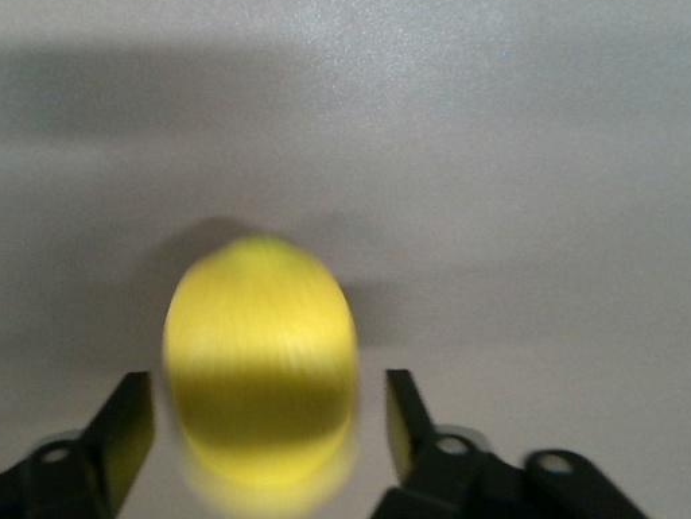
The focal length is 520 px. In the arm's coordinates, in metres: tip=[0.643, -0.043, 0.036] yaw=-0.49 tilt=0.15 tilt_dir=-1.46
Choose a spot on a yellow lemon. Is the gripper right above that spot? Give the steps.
Yellow lemon: pixel (260, 343)
Going straight down, the gripper lands at: (269, 387)
Offset right in the picture ≈ -0.003 m
Offset up in the picture ≈ 0.018 m
Picture right, in the arm's axes = (cos(yaw), sin(yaw)) = (cos(-0.49), sin(-0.49)) = (0.882, -0.471)
Picture up, in the arm's axes = (-sin(yaw), cos(yaw)) = (0.471, 0.882)
Move = offset right × picture right + offset up × picture up = -0.003 × (0.882, -0.471) + 0.018 × (0.471, 0.882) = (0.006, 0.017) m
Goal = tip + move = (0.643, -0.043) + (0.006, 0.017) = (0.649, -0.026) m
Distance to move = √(0.006² + 0.017²) = 0.018 m
Lined up (within 0.02 m)? 0.018 < 0.02, so yes
